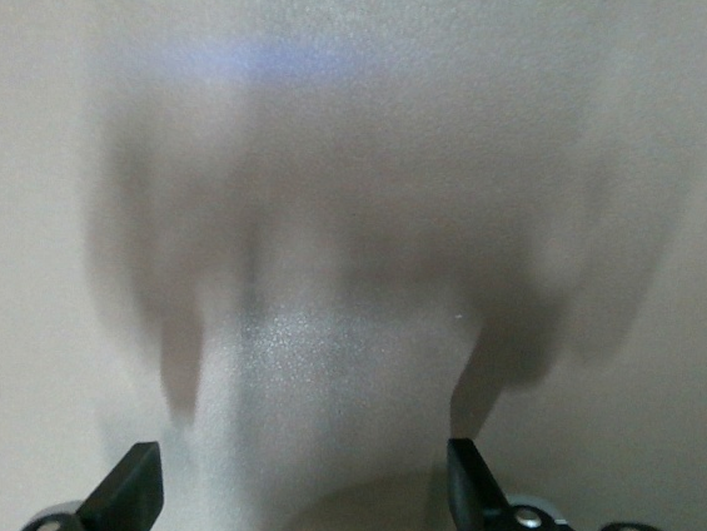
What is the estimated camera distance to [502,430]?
15.3cm

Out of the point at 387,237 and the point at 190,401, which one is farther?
the point at 190,401

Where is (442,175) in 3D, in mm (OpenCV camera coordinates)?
(22, -23, 124)

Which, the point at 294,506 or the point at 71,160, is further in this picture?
the point at 294,506

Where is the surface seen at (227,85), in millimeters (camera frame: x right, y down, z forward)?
(-31, -44, 117)

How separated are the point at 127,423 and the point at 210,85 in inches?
4.42

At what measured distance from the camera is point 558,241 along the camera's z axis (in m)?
0.130

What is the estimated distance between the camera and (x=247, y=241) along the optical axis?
0.132 meters

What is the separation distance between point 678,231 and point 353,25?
98 millimetres

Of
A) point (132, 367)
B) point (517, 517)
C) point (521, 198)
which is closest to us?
point (517, 517)

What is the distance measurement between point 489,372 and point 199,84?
11.3 cm

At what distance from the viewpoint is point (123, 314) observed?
14.2cm

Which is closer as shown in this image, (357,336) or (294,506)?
(357,336)

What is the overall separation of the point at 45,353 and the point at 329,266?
95mm

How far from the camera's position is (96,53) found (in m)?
0.115

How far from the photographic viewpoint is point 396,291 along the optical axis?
0.136 m

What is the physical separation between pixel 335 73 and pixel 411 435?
0.110m

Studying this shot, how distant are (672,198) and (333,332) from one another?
0.314 ft

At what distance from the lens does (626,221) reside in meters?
0.127

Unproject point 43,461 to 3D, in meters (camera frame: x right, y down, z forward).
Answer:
(-0.109, 0.069, 0.165)

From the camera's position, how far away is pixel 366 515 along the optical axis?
169 millimetres

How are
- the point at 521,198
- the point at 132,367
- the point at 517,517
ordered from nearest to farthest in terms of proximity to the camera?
the point at 517,517
the point at 521,198
the point at 132,367

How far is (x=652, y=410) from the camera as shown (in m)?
0.148
